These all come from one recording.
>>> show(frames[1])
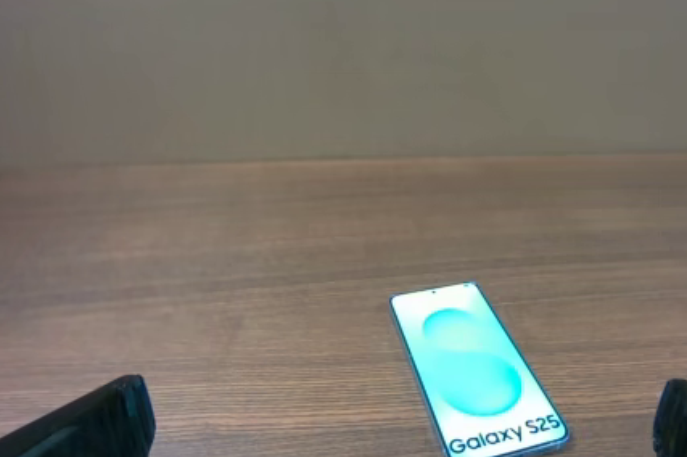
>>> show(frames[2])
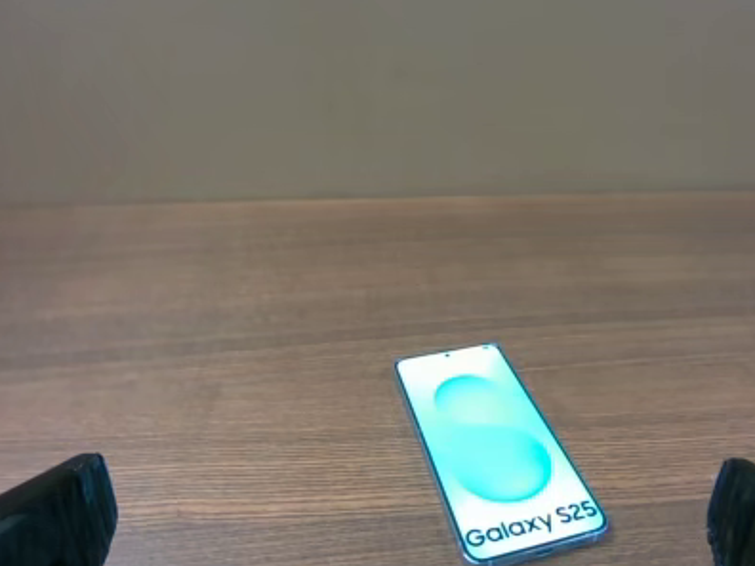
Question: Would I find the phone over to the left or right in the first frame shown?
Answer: Right

